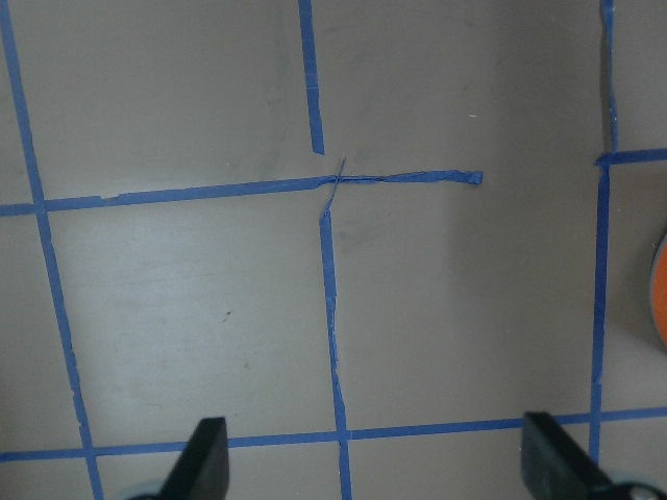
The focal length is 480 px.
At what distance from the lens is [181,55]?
15.35 inches

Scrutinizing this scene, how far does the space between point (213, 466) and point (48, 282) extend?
381mm

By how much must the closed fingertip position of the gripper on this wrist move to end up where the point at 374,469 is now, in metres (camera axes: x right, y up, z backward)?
(0.023, -0.157, -0.310)

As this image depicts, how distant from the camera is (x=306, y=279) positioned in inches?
16.92

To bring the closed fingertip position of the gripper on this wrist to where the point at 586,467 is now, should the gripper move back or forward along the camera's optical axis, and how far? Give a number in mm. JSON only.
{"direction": "back", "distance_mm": 47}

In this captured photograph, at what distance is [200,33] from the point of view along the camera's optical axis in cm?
38.6

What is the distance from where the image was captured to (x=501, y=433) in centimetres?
46.1

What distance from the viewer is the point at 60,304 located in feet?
1.431

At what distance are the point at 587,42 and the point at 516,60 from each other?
58 millimetres

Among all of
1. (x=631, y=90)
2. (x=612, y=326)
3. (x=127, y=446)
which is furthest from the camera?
(x=127, y=446)

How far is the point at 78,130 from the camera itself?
1.321 feet

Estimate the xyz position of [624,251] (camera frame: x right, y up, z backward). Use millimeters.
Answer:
(250, -4, -422)

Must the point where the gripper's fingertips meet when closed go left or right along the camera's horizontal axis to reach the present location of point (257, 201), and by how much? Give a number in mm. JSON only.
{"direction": "left", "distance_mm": 81}

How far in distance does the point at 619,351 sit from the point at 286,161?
1.142 ft

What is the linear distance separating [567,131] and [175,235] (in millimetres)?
345

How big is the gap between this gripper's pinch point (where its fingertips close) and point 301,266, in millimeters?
274

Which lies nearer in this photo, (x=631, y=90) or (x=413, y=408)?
(x=631, y=90)

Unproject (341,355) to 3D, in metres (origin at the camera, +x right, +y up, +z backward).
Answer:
(0.001, -0.101, -0.445)

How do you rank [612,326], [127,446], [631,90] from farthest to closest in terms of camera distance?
[127,446], [612,326], [631,90]

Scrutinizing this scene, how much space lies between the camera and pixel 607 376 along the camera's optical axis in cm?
44.7

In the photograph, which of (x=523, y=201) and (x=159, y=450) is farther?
(x=159, y=450)

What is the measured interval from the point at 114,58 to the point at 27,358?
28.6cm

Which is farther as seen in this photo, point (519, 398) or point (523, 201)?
point (519, 398)

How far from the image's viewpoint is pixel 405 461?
0.468 metres

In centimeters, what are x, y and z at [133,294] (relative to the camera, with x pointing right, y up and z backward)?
(-18.5, -4.3, -43.4)

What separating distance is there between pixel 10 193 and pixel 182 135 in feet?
0.523

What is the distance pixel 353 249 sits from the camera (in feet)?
1.390
